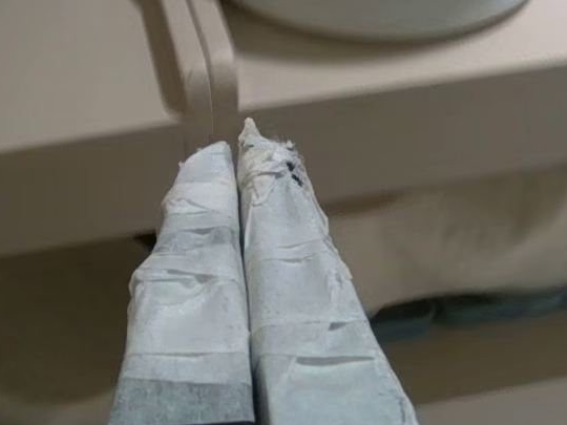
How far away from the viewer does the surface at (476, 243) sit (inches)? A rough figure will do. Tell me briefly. The distance between the lens and the surface at (476, 243) is 28 inches.
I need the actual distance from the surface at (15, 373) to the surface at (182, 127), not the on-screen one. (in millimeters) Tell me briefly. Going straight from the surface at (15, 373) to the surface at (182, 127) covers 460 millimeters.
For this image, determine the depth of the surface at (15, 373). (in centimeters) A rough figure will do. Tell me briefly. In camera coordinates, the surface at (15, 373) has a depth of 70 centimeters.
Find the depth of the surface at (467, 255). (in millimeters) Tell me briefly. The estimated depth of the surface at (467, 255) from the camera is 716 millimeters.
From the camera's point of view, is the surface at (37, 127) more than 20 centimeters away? yes
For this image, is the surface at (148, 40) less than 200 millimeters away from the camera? no
